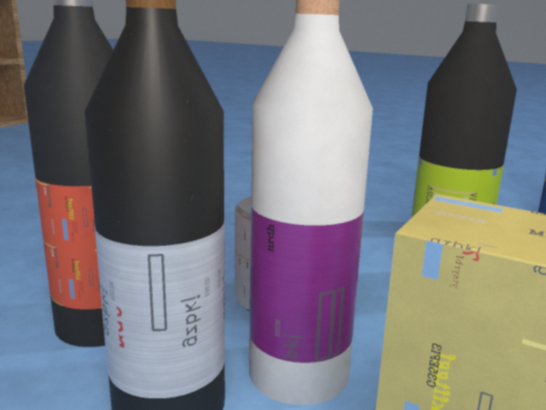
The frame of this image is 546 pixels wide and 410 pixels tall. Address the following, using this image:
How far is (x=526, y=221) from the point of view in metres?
0.232

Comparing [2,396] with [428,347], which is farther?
[2,396]

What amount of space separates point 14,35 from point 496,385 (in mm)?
1468

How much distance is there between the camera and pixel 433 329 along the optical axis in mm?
220

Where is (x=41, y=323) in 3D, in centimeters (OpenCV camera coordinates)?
(-22.8, 11.6, 53.3)

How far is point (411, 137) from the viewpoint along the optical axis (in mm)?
1416

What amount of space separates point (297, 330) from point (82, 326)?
0.209 m

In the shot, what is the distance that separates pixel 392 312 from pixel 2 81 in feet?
4.914

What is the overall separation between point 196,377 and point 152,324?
57 millimetres

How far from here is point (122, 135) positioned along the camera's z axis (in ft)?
1.029

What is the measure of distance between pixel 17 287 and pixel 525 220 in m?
0.545

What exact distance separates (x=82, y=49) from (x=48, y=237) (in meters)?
0.164

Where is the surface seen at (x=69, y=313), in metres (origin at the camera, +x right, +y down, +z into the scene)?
(-0.183, 0.097, 0.487)

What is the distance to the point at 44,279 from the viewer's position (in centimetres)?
61.8

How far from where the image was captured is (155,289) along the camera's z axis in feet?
1.135

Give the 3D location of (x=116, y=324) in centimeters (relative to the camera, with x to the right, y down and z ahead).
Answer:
(-10.6, 8.0, 36.4)

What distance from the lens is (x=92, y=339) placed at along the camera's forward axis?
494mm

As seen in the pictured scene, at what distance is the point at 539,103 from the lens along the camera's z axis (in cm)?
211.3

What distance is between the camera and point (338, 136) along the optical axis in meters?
0.358
